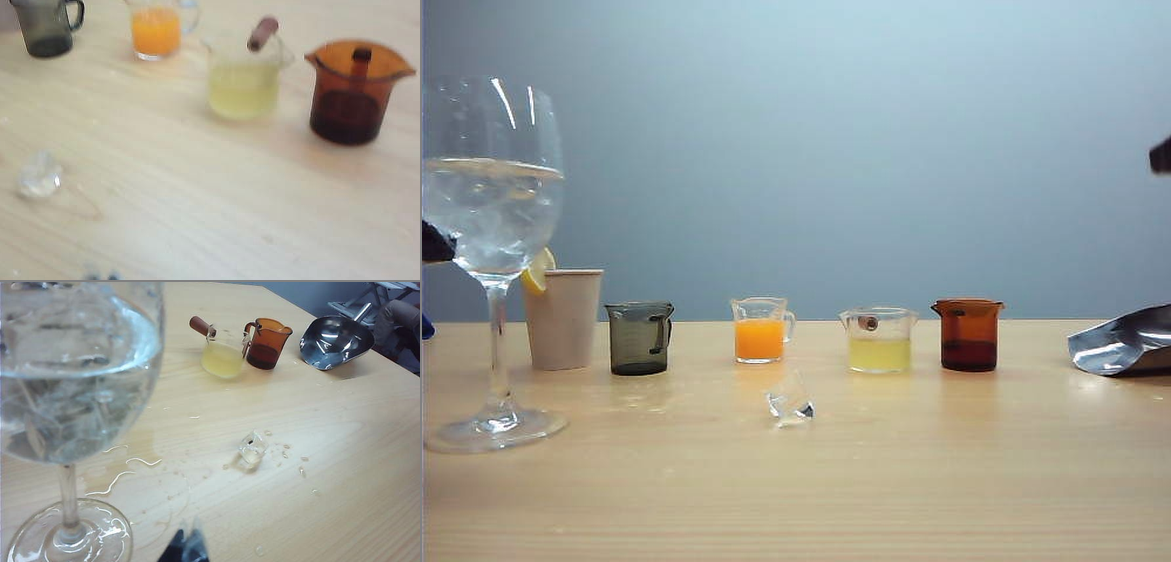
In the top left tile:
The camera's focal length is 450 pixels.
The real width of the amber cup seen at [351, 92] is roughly 6.0 centimetres.
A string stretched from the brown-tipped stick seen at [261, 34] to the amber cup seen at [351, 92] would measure 10.8 centimetres.
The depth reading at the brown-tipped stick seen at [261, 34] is 39.7 centimetres.
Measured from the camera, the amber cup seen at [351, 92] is 31.2 centimetres away.
